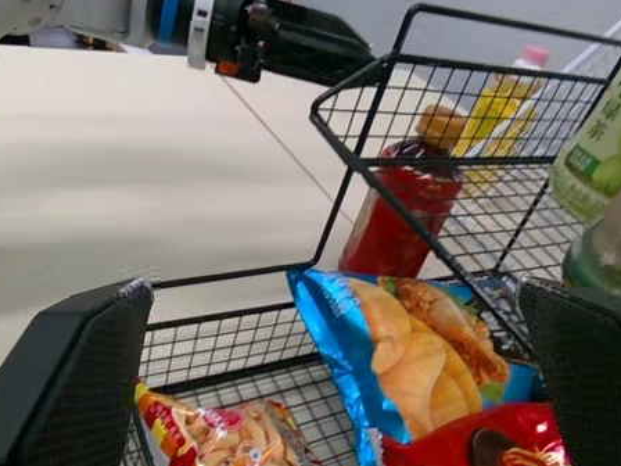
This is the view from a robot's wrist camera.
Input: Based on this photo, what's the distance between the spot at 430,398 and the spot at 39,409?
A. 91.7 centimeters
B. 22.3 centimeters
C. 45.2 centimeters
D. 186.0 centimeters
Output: B
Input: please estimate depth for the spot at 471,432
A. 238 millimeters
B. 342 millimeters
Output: A
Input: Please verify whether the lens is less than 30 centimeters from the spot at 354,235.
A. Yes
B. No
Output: B
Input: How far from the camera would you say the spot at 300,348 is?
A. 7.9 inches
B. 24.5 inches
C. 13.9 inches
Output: C
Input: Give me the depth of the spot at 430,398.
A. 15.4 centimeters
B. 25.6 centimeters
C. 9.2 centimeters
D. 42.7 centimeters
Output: B
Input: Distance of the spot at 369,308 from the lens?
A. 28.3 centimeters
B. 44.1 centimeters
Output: A
